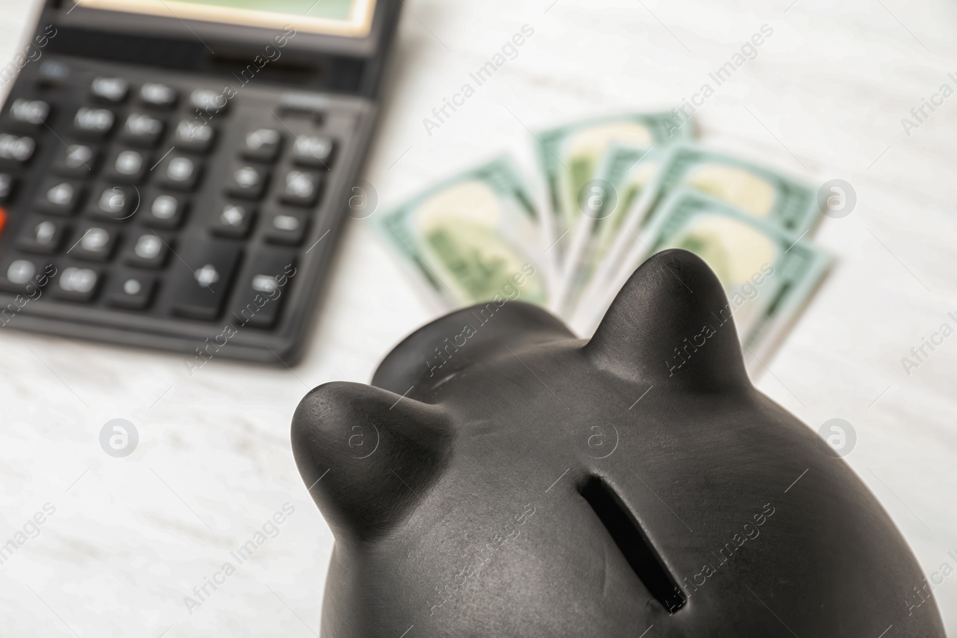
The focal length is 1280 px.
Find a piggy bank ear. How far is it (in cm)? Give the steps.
Pixel: (671, 327)
Opposite edges: (612, 302), (741, 360)
Size in the image = √((741 - 612)² + (360 - 302)²) = 141 px
True size ≈ 3.5 cm
Distance = focal length × true size / size in the image = 1280 × 3.5 / 141 = 31.8 cm
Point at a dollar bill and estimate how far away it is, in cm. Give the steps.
Pixel: (737, 262)
Opposite edges: (649, 224), (808, 298)
Size in the image = √((808 - 649)² + (298 - 224)²) = 175 px
True size ≈ 6.3 cm
Distance = focal length × true size / size in the image = 1280 × 6.3 / 175 = 46.1 cm
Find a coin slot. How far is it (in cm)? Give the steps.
Pixel: (633, 543)
Opposite edges: (588, 478), (679, 609)
Size in the image = √((679 - 588)² + (609 - 478)²) = 160 px
True size ≈ 3.6 cm
Distance = focal length × true size / size in the image = 1280 × 3.6 / 160 = 28.8 cm
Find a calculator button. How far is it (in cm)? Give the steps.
Pixel: (205, 278)
Opposite edges: (186, 316), (223, 241)
Size in the image = √((223 - 186)² + (316 - 241)²) = 84 px
True size ≈ 2.9 cm
Distance = focal length × true size / size in the image = 1280 × 2.9 / 84 = 44.2 cm
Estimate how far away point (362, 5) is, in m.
0.49
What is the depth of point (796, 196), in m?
0.47
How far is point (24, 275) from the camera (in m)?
0.45
